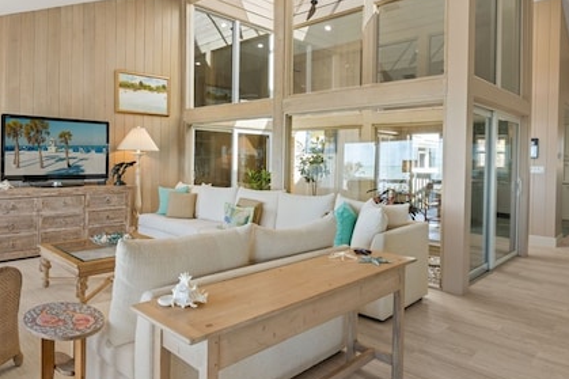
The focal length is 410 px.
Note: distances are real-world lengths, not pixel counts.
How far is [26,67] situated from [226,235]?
4836mm

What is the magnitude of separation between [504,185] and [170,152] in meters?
5.18

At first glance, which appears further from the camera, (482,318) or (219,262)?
(482,318)

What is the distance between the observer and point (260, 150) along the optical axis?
22.1 feet

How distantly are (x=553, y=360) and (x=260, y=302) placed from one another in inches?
92.6

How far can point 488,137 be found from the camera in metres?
4.98

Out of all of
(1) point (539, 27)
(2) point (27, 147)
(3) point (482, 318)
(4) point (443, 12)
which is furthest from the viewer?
(1) point (539, 27)

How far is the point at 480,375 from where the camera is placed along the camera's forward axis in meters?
2.67

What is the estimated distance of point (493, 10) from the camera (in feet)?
15.8

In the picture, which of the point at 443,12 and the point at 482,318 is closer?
the point at 482,318

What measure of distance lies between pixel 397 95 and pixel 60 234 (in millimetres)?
4560

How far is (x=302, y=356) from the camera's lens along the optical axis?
2.47 m

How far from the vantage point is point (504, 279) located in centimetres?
483

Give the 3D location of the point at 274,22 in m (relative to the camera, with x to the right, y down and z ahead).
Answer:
(-0.15, -2.42, 5.75)

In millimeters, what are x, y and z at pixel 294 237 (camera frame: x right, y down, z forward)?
(52, 295, 2598)

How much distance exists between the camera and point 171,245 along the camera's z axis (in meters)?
1.96

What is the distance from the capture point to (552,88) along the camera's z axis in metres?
6.63

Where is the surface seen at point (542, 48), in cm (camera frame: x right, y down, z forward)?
(411, -228, 668)

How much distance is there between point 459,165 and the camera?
4154 millimetres

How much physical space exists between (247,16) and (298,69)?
1.96m

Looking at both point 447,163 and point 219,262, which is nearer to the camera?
point 219,262

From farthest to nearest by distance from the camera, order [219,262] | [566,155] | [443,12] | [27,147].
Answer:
[566,155] → [27,147] → [443,12] → [219,262]

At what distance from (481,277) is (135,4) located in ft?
21.0
